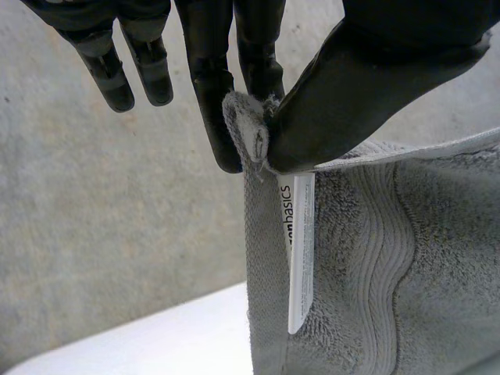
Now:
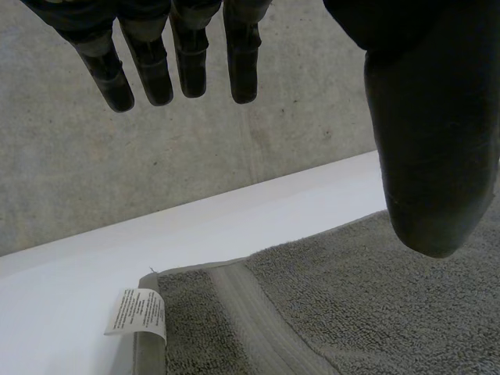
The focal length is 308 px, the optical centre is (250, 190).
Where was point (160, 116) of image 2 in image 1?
[188, 212]
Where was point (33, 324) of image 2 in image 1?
out of view
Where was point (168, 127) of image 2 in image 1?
[194, 222]
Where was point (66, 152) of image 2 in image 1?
[99, 251]
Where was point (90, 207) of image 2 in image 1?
[118, 303]
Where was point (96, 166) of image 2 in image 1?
[127, 262]
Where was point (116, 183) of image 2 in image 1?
[145, 278]
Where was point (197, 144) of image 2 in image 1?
[221, 236]
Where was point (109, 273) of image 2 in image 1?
out of view
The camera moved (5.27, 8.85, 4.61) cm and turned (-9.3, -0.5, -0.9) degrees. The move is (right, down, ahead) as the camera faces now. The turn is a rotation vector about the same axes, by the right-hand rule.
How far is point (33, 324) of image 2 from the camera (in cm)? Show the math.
Match in image 1: out of view, so can't triangulate
Depth by eye ≈ 29.2 cm
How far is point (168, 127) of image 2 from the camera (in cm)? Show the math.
Match in image 1: (194, 222)
Lens distortion: small
Without the rotation = (194, 222) rotated by (9.3, 0.5, 0.9) degrees = (197, 171)
Disparity in y = 171 − 127 = 44 px
Pixels from centre = 171 − 190 = -19 px
Depth = (focal length × move down − pixels from centre × move ahead) ÷ disparity = (308 × 8.85 − (-19) × 4.61) ÷ 44 = (2725.8 − (-87.59)) ÷ 44 = 2813.39 ÷ 44 = 63.9 cm
